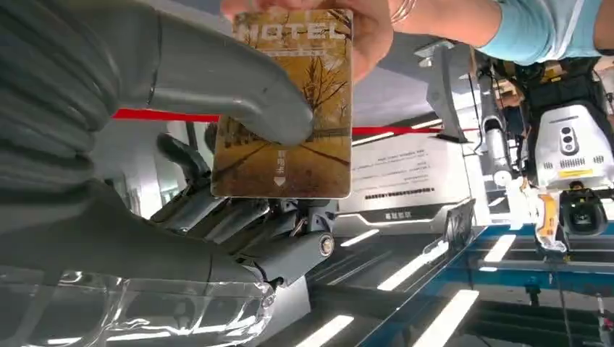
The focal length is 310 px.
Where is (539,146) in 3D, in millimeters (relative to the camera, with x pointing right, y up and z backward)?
(897, 115, -1203)

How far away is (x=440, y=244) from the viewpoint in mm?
2882

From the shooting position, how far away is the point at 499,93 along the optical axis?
4.504 ft

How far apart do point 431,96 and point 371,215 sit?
9.224 feet

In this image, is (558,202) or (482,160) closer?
(558,202)

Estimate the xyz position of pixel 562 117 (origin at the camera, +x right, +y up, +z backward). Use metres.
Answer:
(0.938, 0.215, -1.138)

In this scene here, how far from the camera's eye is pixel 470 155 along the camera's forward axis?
4.34 m

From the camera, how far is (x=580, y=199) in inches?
44.28

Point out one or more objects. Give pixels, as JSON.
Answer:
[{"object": "yellowish card", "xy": [327, 108]}]

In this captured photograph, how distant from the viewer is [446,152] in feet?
14.92

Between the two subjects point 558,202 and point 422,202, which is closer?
point 558,202

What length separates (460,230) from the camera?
298.1 cm

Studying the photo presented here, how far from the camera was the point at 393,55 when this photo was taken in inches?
107.26

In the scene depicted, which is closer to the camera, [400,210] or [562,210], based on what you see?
[562,210]

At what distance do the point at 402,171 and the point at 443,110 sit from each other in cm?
249.6

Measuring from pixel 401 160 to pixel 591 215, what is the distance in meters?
3.83

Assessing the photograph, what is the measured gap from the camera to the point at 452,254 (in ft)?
9.31

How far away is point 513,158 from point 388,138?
375.7 cm
